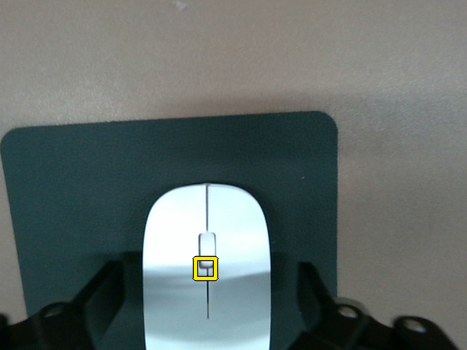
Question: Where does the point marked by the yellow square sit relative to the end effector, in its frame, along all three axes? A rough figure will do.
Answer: 0 millimetres left / 19 millimetres up / 29 millimetres back

